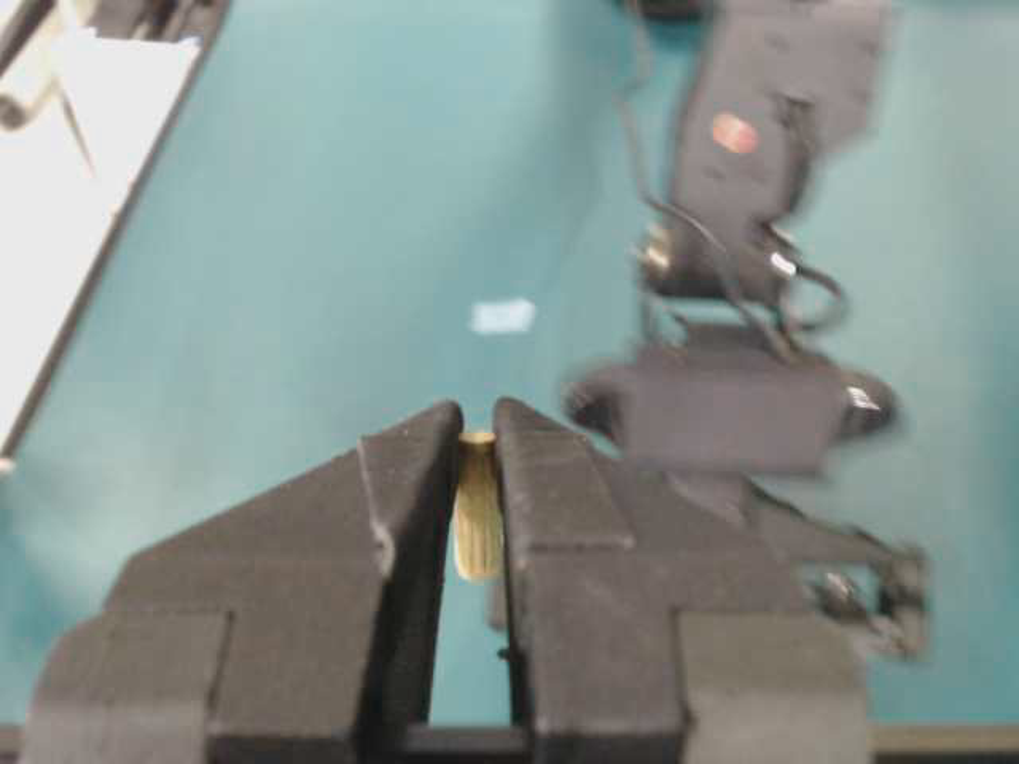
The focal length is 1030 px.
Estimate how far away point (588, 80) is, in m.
0.631
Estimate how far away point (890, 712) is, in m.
0.396
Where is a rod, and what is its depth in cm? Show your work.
Location: (475, 516)
Opposite edges: (474, 433), (479, 581)
Apparent span = sqrt((479 - 474)**2 + (581 - 433)**2) = 148 px
Actual span ~ 2.1 cm
Depth = focal length * actual span / apparent span = 1030 * 2.1 / 148 = 14.6 cm
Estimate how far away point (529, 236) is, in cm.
55.6
